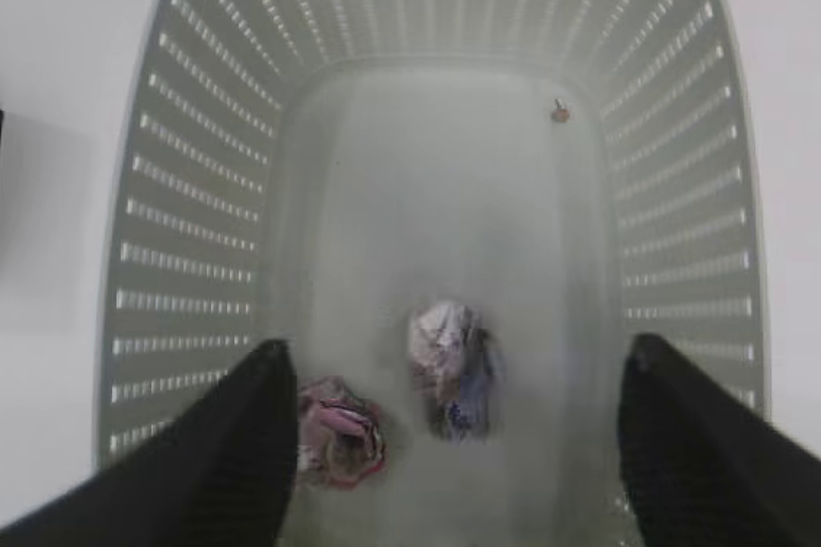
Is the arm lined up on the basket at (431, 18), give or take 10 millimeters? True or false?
false

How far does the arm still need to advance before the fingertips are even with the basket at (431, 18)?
155 millimeters

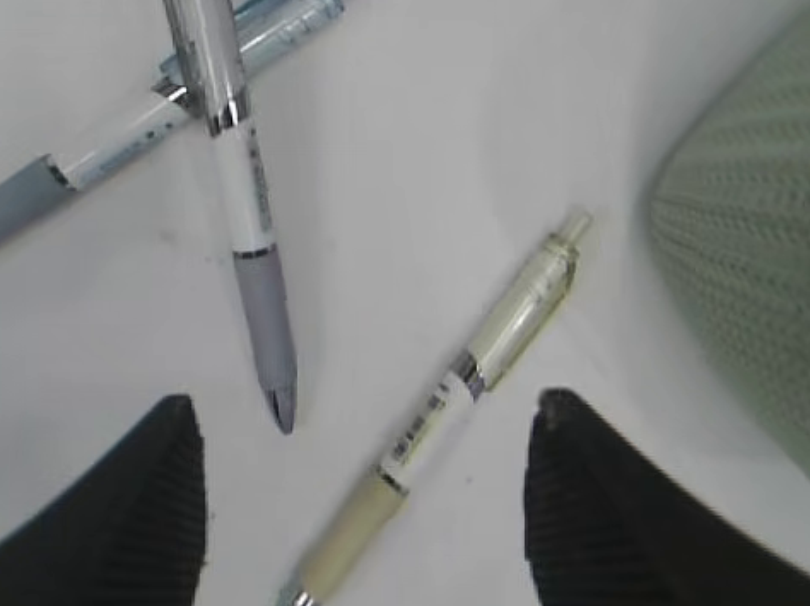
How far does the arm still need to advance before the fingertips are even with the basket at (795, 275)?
55 millimeters

